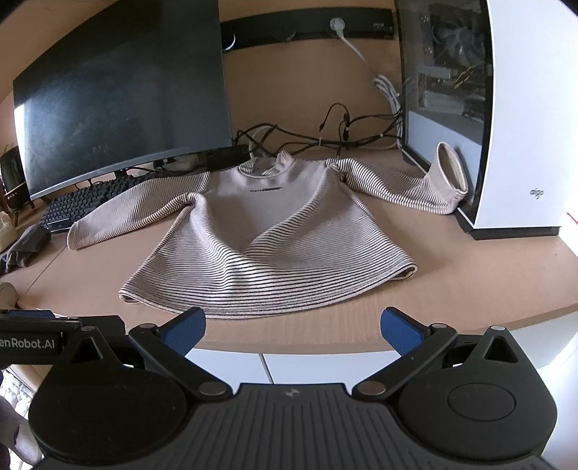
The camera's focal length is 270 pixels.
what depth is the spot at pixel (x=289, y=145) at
The spot at pixel (x=289, y=145) sits about 66.0 cm away.
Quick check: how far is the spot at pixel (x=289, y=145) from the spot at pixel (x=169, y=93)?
Approximately 33.2 cm.
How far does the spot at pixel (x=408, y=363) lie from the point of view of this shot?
Close to 6.5 cm.
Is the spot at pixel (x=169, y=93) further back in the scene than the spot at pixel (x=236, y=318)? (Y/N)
Y
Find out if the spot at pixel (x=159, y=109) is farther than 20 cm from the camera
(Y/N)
Y
